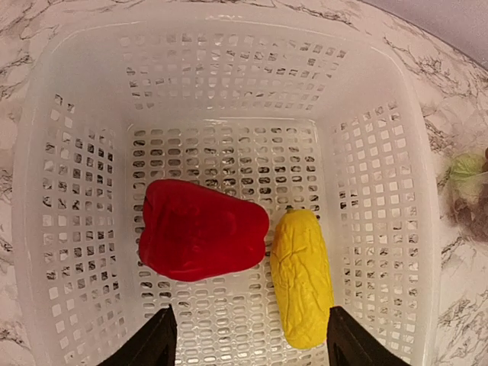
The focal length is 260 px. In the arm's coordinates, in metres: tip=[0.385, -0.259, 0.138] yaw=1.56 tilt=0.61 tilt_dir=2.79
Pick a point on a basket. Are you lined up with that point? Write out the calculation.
Basket: at (277, 110)
Where the gripper would land if it went straight down: (219, 270)
Offset right in the image: about 0.052 m
Offset up in the image: about 0.144 m
Image right, in the arm's axes = (cos(yaw), sin(yaw)) = (cos(1.56), sin(1.56)) = (0.011, 1.000)
Image up, in the arm's axes = (-sin(yaw), cos(yaw)) = (-1.000, 0.011)
Move = offset right * image right + offset up * image up = 0.052 * (0.011, 1.000) + 0.144 * (-1.000, 0.011) = (-0.143, 0.054) m
Goal = tip + move = (0.385, -0.259) + (-0.143, 0.054) = (0.242, -0.205) m
Length of the move = sqrt((-0.143)^2 + 0.054^2) = 0.153 m
Lined up (within 0.02 m)? 0.153 >= 0.02, so no
